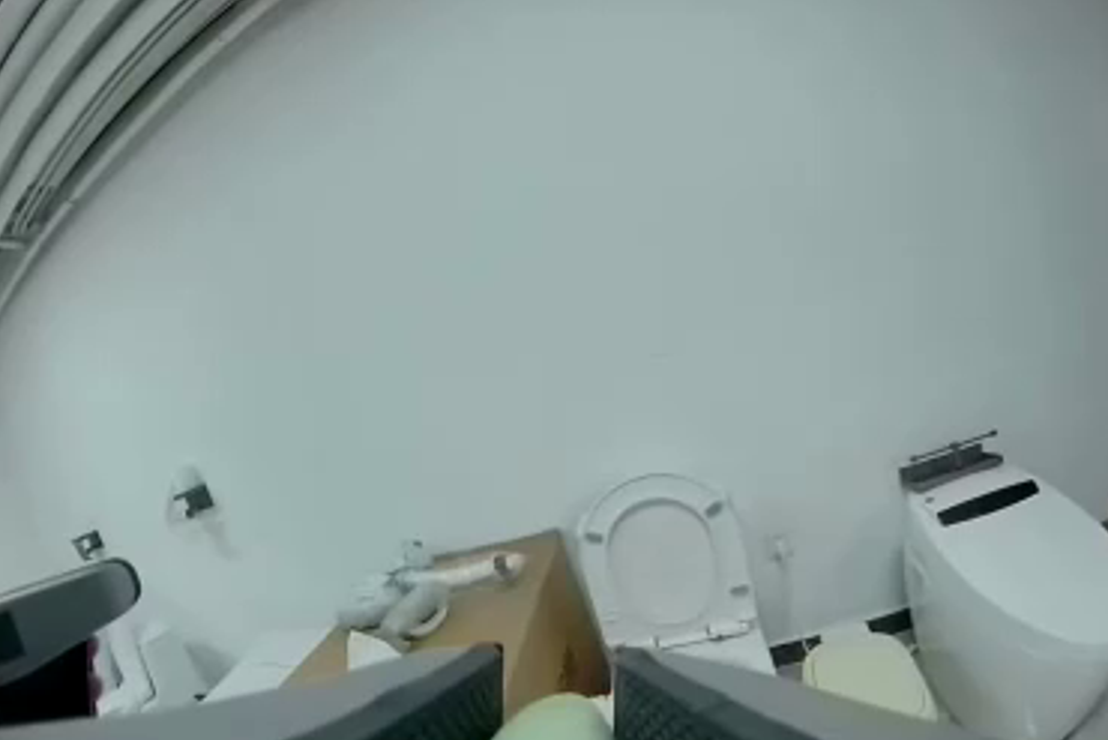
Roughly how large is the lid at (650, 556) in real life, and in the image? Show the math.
Actual size: about 34.7 cm
Endpoints: (584, 569), (737, 540)
Apparent size = sqrt((737 - 584)^2 + (569 - 540)^2) = 156 px
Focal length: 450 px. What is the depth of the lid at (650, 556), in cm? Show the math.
Depth = focal length * actual size / apparent size = 450 * 34.7 / 156 = 100.1 cm
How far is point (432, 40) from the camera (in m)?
1.010
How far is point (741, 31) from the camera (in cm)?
89.7
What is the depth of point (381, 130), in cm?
108.8
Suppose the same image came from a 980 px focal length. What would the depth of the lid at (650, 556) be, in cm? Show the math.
Depth = focal length * actual size / apparent size = 980 * 34.7 / 156 = 218.0 cm
